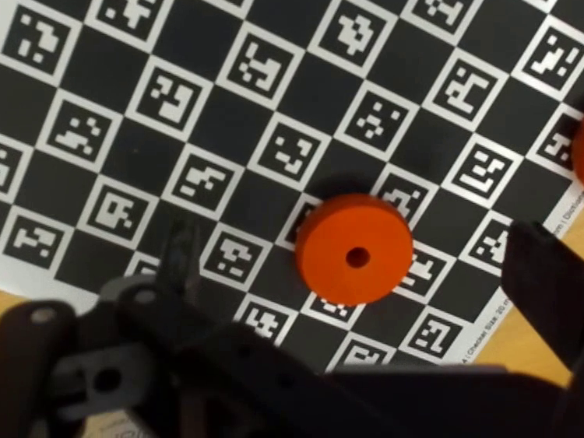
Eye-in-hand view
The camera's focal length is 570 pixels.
Q: Could you tell me whether the round orange block at (356, 240) would fit into a gap 20 mm wide? Reply YES or NO.
A: NO.
Q: i need the depth for the round orange block at (356, 240)
A rough figure will do.
A: 176 mm.
Q: Depth reading at the black-and-white chequered board? A rough figure will do.
A: 164 mm.
